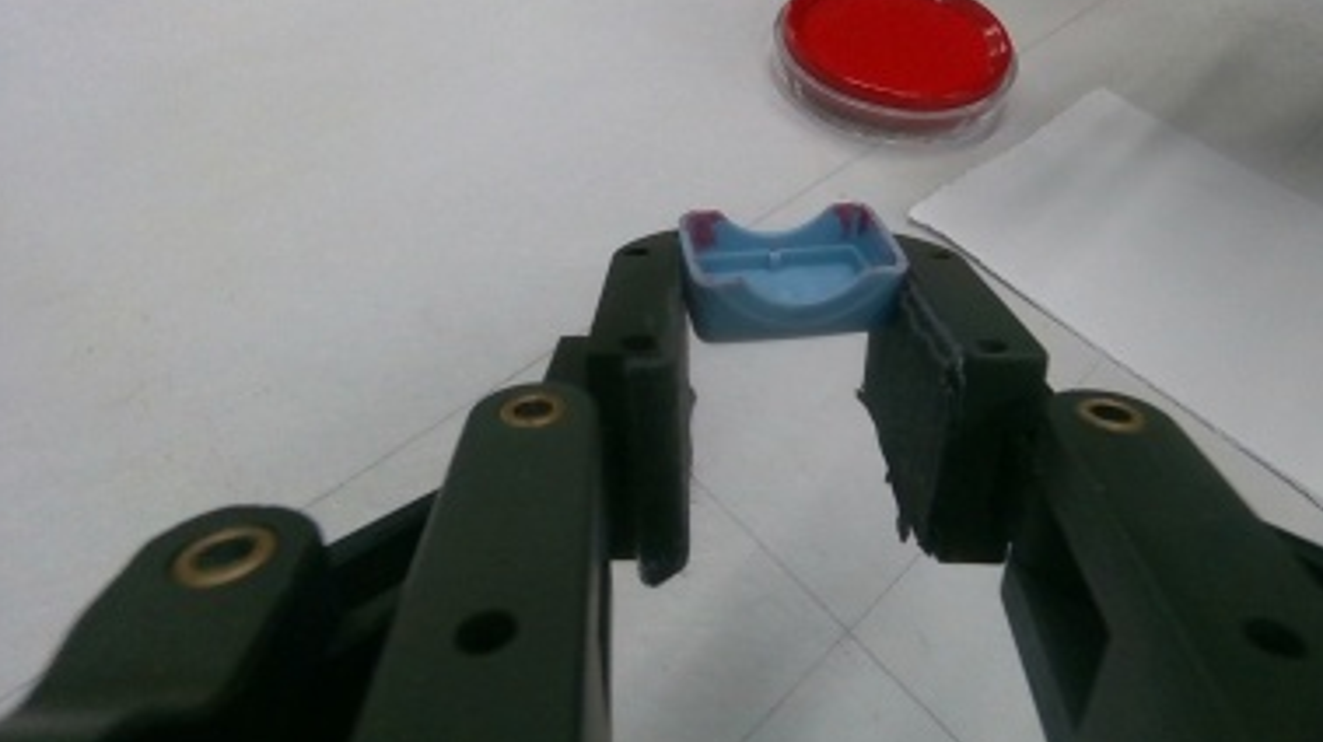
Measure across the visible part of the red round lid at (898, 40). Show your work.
Real span ≈ 7.5 cm
Endpoints: (782, 17), (1009, 62)
Apparent span = sqrt((1009 - 782)^2 + (62 - 17)^2) = 231 px
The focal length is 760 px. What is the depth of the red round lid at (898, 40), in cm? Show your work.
Depth = focal length * real span / apparent span = 760 * 7.5 / 231 = 24.7 cm
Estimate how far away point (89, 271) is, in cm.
18.5
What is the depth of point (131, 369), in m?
0.170
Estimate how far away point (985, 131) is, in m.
0.246
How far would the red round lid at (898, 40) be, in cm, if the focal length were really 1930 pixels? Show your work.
Depth = focal length * real span / apparent span = 1930 * 7.5 / 231 = 62.7 cm
